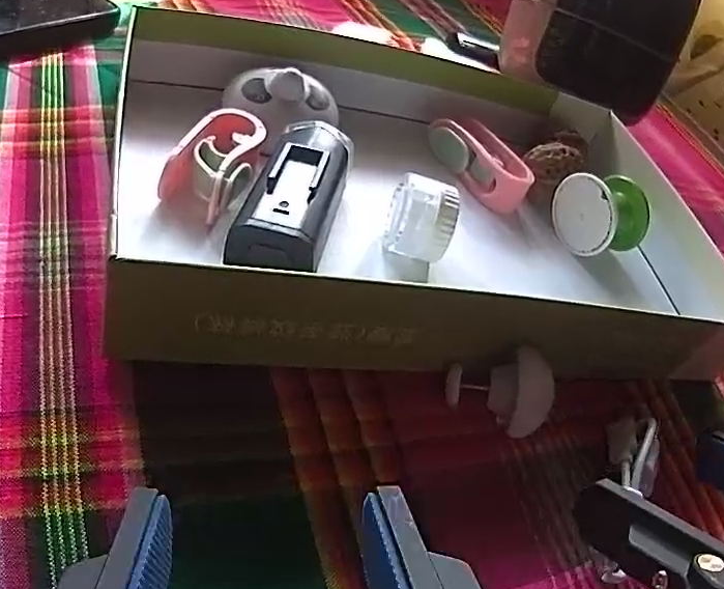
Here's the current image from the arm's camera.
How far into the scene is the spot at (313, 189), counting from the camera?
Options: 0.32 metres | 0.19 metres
0.19 metres
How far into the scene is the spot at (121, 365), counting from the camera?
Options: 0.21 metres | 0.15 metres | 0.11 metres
0.15 metres
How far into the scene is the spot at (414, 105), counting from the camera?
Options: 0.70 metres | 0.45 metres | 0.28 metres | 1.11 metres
0.28 metres
